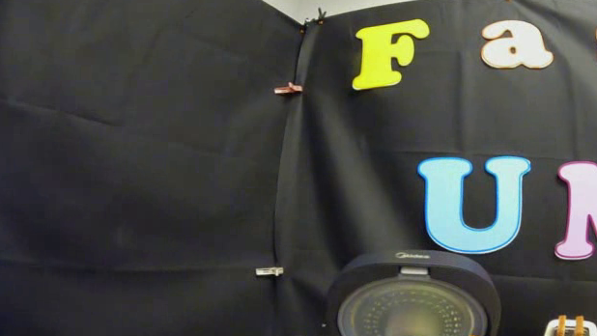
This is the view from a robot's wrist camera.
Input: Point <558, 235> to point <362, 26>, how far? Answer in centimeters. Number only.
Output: 113.0
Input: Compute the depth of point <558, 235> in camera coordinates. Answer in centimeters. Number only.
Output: 59.1
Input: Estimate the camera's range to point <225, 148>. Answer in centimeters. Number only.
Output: 98.5
